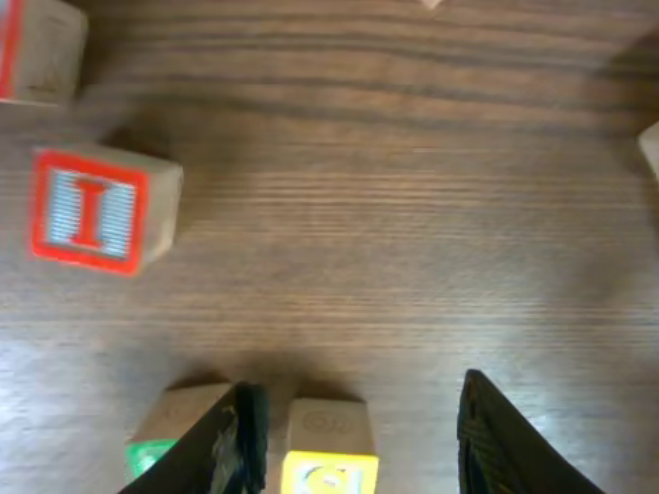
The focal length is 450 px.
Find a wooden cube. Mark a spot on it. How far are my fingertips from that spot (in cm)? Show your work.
Where the fingertips would meet: at (342, 404), depth ≈ 9.5 cm
Wooden cube: at (332, 461), depth ≈ 14.5 cm
Ahead = object depth - fingertip depth = 14.5 - 9.5 = 5.0 cm
Right of the fingertips ≈ -0.4 cm
Down from the fingertips ≈ 3.6 cm
Straight-line distance = √(ahead² + right² + down²) = √(5.0² + (-0.4)² + 3.6²) = 6.2 cm
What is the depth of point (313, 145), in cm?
15.0
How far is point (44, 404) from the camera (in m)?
0.169
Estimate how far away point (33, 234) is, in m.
0.123
